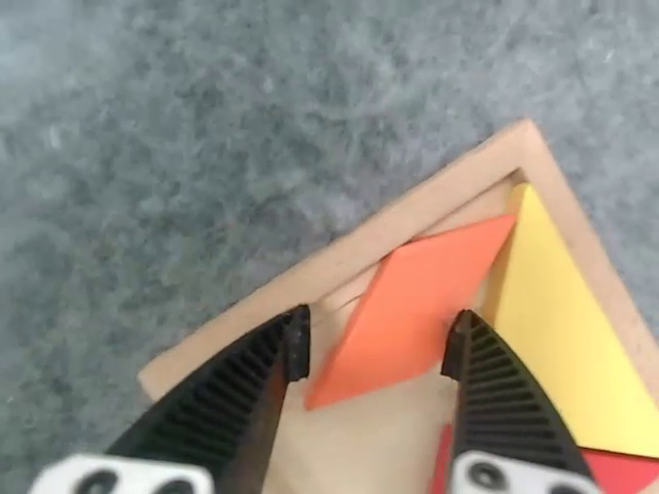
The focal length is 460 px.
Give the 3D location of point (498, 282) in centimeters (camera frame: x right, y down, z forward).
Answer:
(4.5, 1.0, 13.2)

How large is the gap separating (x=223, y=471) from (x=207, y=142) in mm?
79

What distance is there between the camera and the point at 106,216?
0.117 m

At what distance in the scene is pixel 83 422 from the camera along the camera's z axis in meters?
0.119

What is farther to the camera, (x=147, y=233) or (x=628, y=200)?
(x=628, y=200)

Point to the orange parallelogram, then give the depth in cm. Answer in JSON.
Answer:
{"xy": [422, 289], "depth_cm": 12.8}

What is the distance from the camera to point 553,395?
13.3cm

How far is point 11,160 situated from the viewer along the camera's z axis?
0.369ft

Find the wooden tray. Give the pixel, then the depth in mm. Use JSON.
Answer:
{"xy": [412, 220], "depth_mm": 126}

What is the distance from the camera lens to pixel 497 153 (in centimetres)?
12.8

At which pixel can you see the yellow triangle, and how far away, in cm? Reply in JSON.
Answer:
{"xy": [561, 329], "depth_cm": 13.3}

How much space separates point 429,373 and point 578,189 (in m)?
0.070

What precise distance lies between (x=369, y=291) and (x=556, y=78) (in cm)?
8.2

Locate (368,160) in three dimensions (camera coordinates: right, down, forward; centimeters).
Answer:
(0.8, -2.4, 12.7)

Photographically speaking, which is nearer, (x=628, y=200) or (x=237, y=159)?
(x=237, y=159)

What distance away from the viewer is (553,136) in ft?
0.446

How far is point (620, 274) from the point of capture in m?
0.143

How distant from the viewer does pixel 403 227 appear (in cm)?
12.5

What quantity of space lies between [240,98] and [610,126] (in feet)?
0.353
